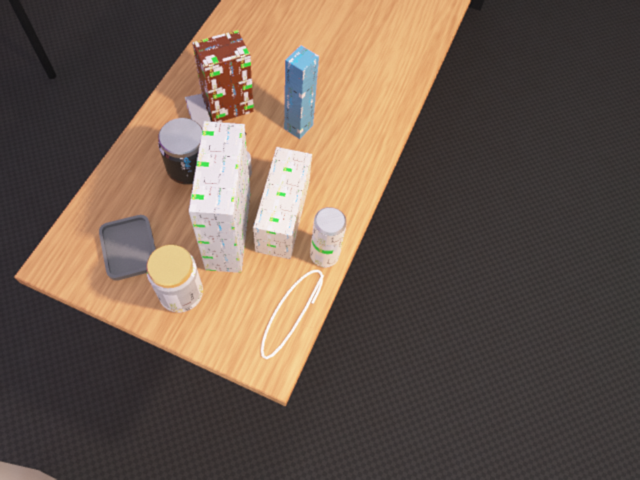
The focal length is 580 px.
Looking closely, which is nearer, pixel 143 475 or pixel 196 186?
pixel 196 186

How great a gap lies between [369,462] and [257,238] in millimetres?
783

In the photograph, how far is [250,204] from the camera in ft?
3.559

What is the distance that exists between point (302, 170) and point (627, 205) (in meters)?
1.338

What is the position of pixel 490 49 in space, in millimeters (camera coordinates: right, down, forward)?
(630, -704, 2137)

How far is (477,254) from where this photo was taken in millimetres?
1757

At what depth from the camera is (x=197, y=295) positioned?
3.158ft

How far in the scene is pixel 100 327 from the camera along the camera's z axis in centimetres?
158.4

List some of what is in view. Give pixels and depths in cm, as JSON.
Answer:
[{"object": "box", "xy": [282, 203], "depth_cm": 97.9}, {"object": "tray", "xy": [126, 246], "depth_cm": 102.8}]

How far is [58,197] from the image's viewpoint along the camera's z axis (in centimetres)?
175.2

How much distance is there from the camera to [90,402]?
4.906 ft

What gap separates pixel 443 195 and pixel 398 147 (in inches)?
28.33

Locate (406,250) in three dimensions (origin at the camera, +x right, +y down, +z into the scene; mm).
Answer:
(261, 32, 1748)

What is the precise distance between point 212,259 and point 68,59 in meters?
1.387

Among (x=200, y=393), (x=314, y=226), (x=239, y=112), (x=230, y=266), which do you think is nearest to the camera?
(x=314, y=226)

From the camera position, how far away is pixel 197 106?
1135 mm

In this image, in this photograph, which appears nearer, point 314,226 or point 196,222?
point 196,222

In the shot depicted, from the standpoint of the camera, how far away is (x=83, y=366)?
1535 mm
